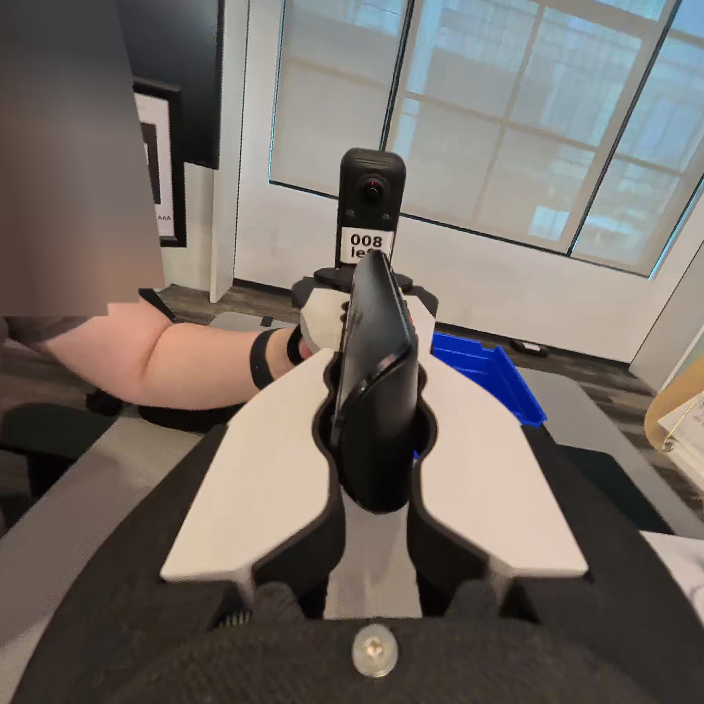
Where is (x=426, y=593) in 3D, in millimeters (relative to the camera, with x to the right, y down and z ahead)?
(67, 213, 328)

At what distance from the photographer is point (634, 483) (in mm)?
533

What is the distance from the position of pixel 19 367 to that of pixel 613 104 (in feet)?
11.833

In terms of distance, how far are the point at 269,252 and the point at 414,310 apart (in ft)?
9.388

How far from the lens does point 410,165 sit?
2763 mm

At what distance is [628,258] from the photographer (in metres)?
2.927

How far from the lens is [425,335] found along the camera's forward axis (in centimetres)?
21.0

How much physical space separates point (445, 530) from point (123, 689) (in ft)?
0.161

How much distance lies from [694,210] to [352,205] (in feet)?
11.726

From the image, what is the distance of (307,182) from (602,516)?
3009mm

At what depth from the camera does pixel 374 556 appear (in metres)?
0.359

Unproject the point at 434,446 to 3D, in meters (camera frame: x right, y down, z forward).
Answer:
(0.019, 0.021, 0.086)

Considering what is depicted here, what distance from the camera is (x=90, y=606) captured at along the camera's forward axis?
6.0 centimetres

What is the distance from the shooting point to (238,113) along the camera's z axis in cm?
255.0

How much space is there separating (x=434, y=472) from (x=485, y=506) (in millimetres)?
12

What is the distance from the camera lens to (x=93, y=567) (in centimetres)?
6.5

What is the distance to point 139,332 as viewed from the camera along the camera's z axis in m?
0.430

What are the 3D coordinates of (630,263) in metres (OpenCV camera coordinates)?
(2.187, -0.678, 2.944)
